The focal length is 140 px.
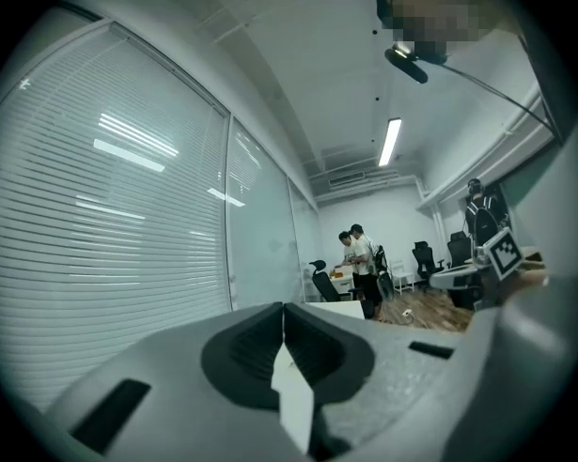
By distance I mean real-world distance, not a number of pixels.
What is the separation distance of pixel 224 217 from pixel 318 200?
335.6 centimetres

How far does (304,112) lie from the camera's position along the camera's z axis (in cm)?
180.9

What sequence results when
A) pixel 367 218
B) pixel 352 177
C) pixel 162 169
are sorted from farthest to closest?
pixel 367 218
pixel 352 177
pixel 162 169

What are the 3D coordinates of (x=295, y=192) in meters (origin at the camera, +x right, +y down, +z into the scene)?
(0.101, -0.596, 2.114)

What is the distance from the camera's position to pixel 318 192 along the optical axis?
3.808m

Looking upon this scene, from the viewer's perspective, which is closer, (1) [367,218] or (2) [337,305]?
(2) [337,305]

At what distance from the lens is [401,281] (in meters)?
3.052

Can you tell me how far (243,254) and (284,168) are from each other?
141.5 cm

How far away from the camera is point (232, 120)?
34.46 inches

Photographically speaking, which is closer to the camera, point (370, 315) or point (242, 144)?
point (242, 144)

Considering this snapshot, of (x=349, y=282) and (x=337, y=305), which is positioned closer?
(x=337, y=305)

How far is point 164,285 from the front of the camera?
372mm

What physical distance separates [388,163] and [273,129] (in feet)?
10.543

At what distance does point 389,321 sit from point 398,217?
283.5cm

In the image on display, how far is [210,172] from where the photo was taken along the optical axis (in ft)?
2.185

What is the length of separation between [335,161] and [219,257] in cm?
345.2

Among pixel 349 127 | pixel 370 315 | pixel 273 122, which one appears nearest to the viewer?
pixel 370 315

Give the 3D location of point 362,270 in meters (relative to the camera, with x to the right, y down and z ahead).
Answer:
(1.144, 0.621, 2.028)

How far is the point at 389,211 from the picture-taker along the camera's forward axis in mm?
3485

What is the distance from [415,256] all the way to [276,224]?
336.4cm

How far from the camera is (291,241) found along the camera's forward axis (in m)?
1.557

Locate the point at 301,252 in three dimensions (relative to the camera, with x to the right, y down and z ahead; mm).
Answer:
(157, 272, 1796)

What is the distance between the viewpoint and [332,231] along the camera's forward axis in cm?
382.5
